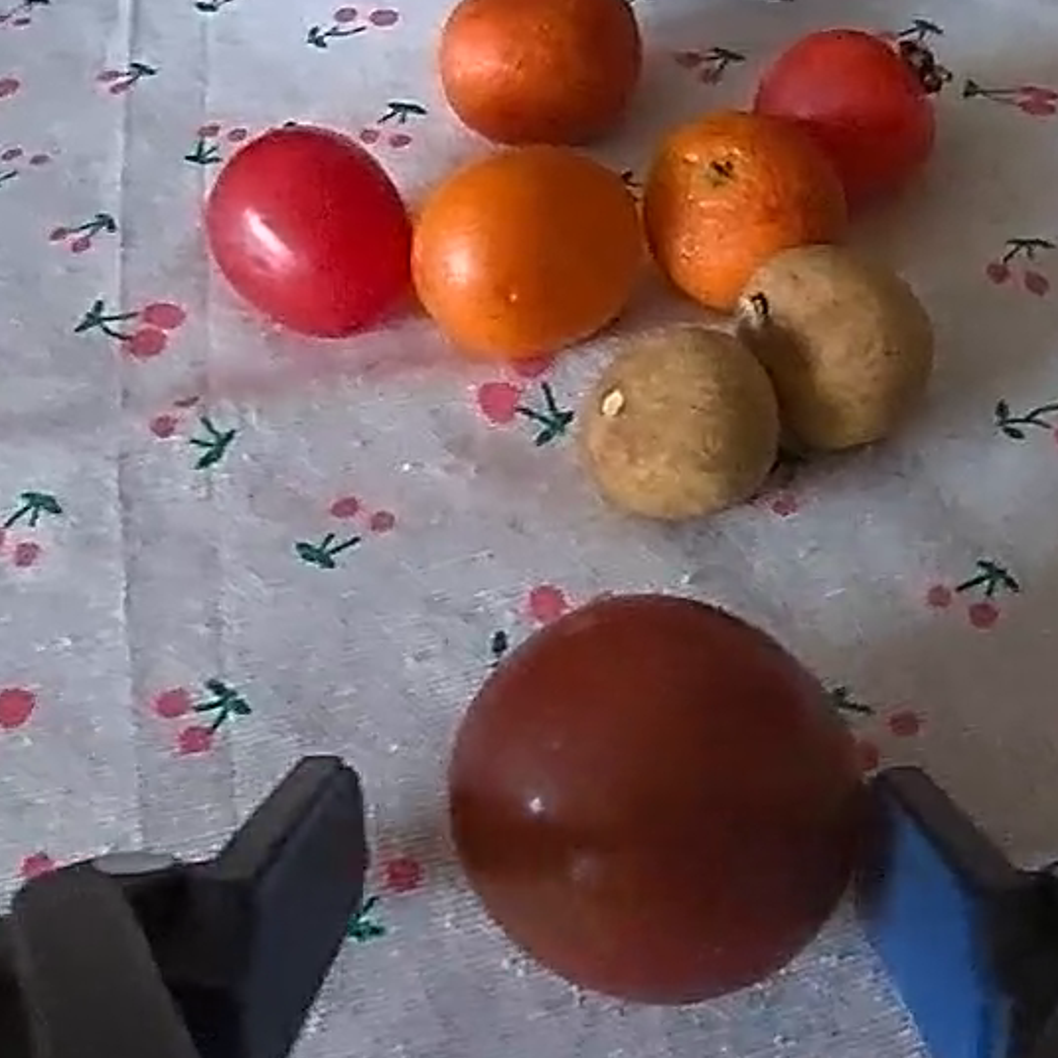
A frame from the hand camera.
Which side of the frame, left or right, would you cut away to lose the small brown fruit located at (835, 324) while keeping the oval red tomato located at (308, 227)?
right
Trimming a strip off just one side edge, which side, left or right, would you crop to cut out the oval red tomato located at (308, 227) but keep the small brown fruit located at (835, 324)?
left
